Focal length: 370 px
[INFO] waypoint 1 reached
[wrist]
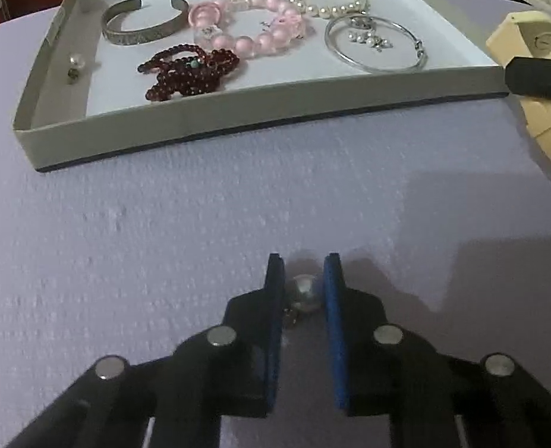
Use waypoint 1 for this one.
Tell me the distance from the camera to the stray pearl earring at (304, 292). 0.12 meters
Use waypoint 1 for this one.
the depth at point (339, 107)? 0.17 meters
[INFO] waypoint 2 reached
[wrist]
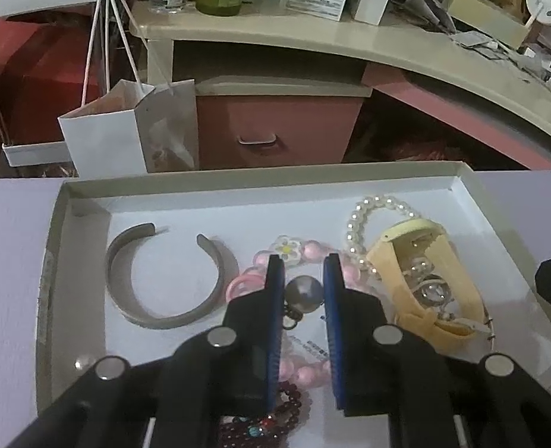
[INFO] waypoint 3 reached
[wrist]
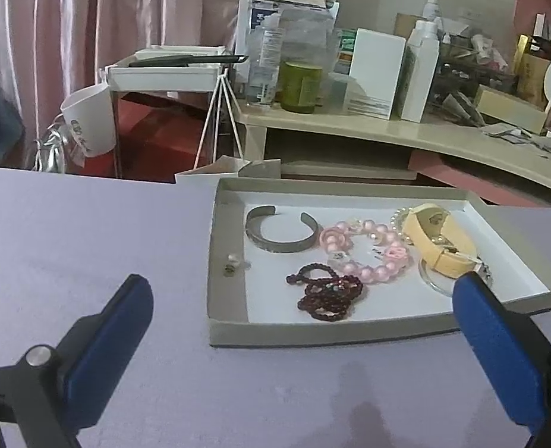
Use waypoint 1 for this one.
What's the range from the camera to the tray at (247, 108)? 0.16 meters
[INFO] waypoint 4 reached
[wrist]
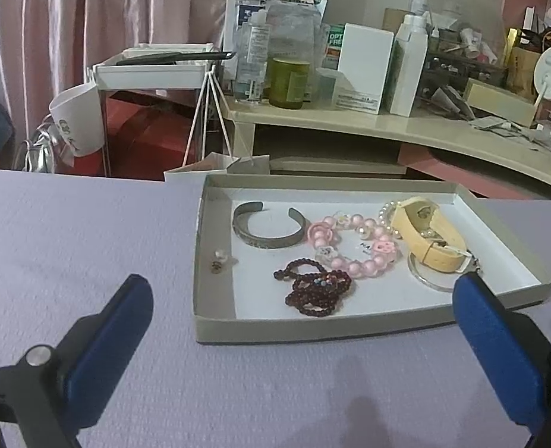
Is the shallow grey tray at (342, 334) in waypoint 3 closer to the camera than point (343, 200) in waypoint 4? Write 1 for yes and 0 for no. 1
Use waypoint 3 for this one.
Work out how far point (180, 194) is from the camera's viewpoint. 0.38 meters
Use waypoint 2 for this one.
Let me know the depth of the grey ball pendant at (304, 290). 0.12 meters
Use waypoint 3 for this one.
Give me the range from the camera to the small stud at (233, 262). 0.29 meters
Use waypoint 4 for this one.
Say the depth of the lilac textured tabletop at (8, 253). 0.26 meters
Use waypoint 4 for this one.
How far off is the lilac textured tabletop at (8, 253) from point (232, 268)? 0.20 meters
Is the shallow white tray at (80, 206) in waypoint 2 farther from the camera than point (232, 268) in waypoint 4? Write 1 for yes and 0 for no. 0
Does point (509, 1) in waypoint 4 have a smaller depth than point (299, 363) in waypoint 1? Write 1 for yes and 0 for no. 0
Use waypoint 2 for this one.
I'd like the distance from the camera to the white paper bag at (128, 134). 0.42 meters
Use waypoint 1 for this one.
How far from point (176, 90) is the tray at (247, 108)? 0.05 meters
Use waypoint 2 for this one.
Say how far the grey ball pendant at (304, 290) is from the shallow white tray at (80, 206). 0.15 meters
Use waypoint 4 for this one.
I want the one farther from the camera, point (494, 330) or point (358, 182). point (358, 182)
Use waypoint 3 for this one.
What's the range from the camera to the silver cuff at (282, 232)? 0.34 meters
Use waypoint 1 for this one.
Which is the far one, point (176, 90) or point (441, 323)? point (176, 90)
